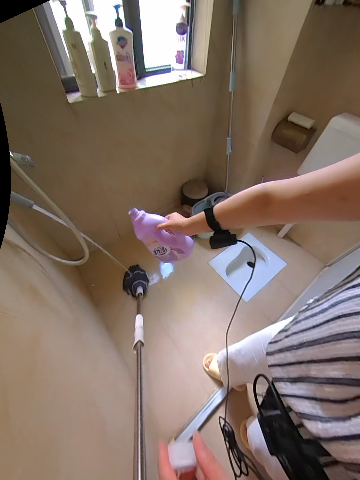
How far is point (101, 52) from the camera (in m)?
0.802
